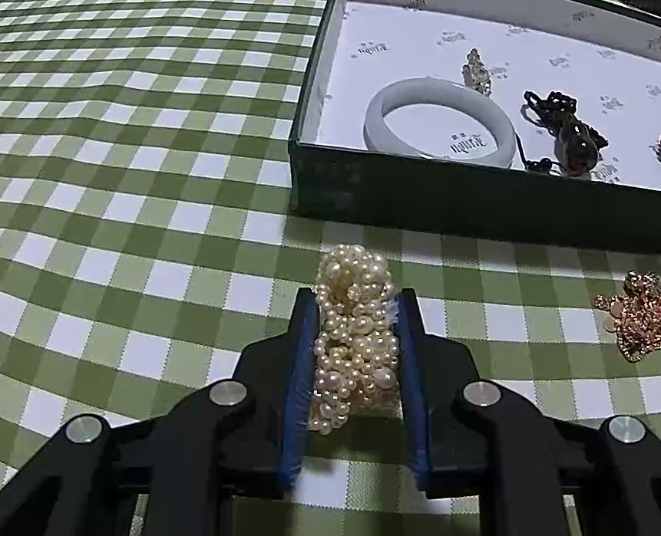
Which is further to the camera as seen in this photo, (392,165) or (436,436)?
(392,165)

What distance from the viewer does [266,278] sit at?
157mm

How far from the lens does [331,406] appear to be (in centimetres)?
11.2

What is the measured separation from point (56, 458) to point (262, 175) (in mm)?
141

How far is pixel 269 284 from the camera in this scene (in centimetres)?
15.6

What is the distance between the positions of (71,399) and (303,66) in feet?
0.641

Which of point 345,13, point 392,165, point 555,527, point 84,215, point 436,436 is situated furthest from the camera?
point 345,13

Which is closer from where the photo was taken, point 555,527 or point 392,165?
point 555,527

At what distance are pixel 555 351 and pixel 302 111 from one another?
0.120 m

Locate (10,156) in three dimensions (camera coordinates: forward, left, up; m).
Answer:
(0.183, 0.154, 0.046)

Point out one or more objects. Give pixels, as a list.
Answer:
- bunched pearl bracelet [355, 345]

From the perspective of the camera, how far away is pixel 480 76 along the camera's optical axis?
229 millimetres

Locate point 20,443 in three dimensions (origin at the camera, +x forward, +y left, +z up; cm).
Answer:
(11.5, 9.4, -5.8)

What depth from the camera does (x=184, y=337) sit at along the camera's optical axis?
0.143m

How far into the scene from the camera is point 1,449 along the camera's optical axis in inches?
4.42

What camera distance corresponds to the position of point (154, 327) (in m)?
0.144

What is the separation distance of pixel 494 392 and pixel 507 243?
10.4cm

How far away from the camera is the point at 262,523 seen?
0.368ft
